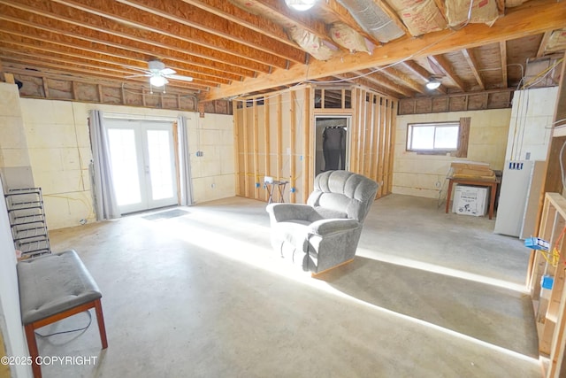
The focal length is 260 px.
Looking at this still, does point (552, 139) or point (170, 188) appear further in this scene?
point (170, 188)

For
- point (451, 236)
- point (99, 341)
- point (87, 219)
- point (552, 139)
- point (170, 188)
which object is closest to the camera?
point (99, 341)

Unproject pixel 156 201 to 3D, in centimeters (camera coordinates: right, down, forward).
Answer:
(-301, 29, 625)

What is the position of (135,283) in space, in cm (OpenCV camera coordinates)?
(-163, 105, 291)

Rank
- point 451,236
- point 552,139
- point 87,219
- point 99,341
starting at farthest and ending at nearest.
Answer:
point 87,219 > point 451,236 > point 552,139 > point 99,341

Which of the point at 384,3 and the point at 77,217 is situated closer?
the point at 384,3

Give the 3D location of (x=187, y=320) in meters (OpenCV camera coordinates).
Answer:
(-0.83, 1.15, 2.31)

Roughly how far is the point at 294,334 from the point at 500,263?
118 inches

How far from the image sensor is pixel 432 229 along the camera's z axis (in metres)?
4.66

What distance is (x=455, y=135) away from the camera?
677 centimetres

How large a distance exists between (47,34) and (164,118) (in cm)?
296

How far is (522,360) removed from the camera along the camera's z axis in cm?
187

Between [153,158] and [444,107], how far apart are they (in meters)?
7.33

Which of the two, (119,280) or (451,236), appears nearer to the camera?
(119,280)

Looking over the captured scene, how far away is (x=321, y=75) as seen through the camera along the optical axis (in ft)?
13.1

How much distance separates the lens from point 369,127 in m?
6.29

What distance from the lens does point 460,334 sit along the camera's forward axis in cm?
213

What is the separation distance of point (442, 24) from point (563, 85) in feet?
3.93

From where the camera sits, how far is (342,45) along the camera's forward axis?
3.24m

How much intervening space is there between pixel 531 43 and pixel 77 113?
7409 millimetres

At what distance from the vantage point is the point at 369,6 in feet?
8.09

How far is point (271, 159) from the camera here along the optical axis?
655 centimetres

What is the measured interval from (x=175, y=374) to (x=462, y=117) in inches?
302
